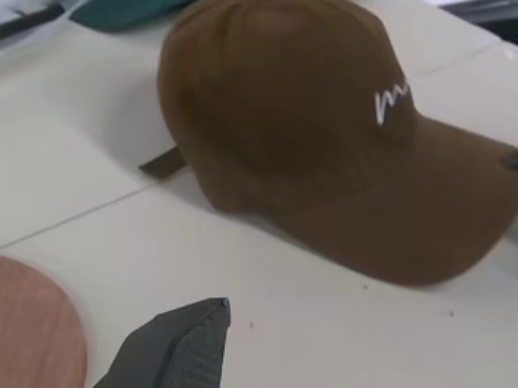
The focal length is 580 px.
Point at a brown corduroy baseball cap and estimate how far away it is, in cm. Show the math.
Pixel: (294, 120)
Opposite edges: (293, 235), (385, 30)
Apparent span = sqrt((385 - 293)**2 + (235 - 30)**2) = 225 px
Real span ~ 14.4 cm
Distance from the camera = focal length * real span / apparent span = 580 * 14.4 / 225 = 37.1 cm
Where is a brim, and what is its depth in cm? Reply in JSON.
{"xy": [426, 222], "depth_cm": 36.8}
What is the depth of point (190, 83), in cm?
36.1
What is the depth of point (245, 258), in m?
0.344
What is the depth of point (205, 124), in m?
0.364
